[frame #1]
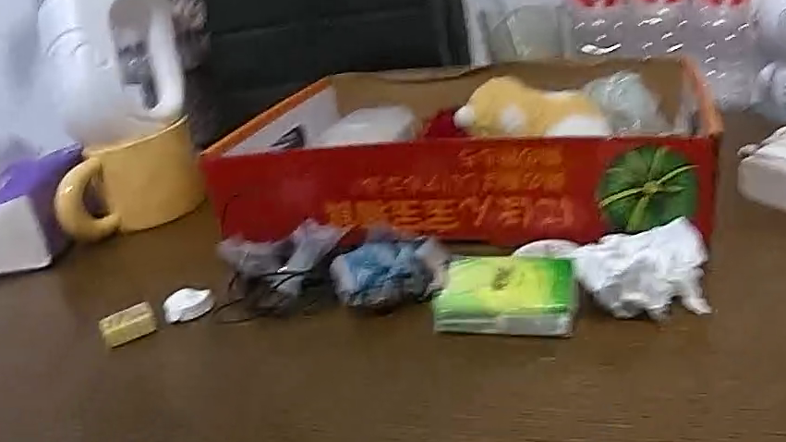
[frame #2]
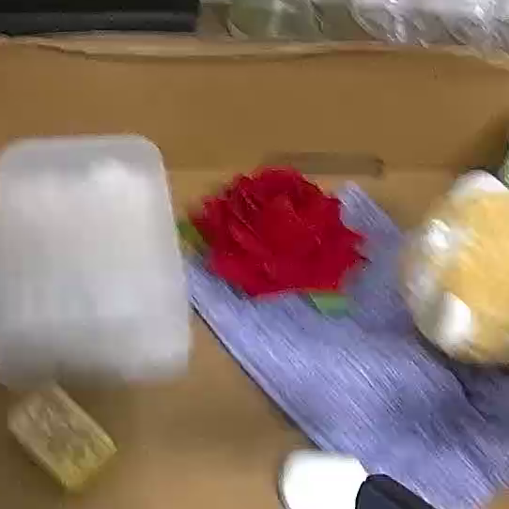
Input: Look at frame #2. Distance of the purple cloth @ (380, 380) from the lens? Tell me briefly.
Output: It's about 231 millimetres away.
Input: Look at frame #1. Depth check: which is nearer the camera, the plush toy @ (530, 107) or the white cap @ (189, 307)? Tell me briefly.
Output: It's the white cap.
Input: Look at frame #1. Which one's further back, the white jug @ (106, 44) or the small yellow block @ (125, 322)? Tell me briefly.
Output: The white jug is further away.
